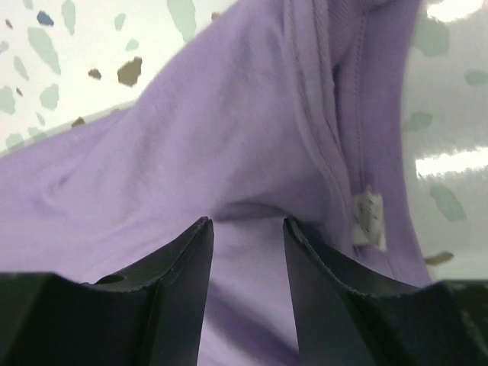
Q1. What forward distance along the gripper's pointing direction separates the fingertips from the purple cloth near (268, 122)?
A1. approx. 22mm

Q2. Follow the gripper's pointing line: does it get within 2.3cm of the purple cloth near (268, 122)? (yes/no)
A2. no

